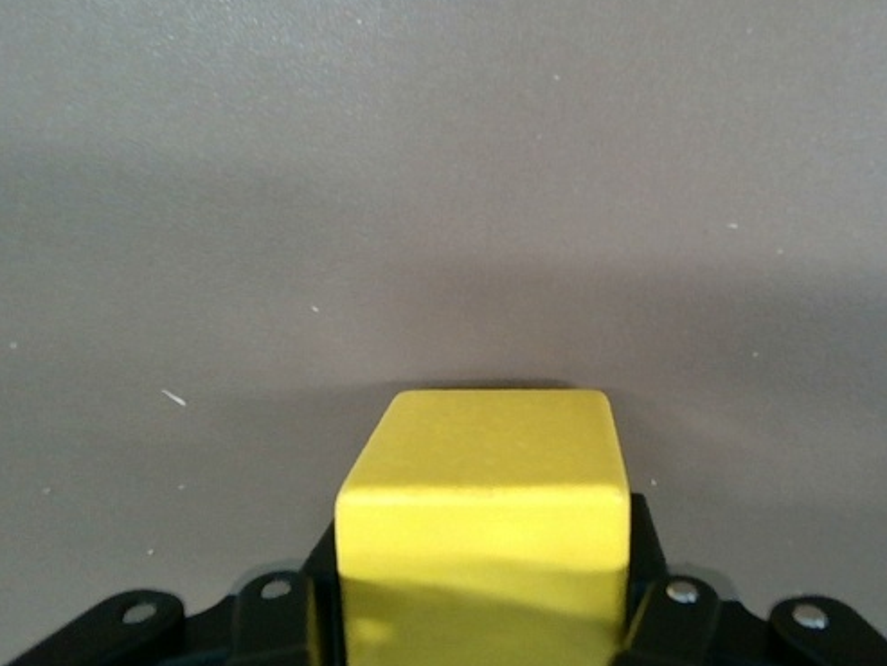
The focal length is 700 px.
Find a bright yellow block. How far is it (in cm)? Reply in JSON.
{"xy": [484, 504], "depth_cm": 11.6}
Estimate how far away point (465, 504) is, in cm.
11.6
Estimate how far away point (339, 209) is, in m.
0.162
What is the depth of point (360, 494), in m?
0.116
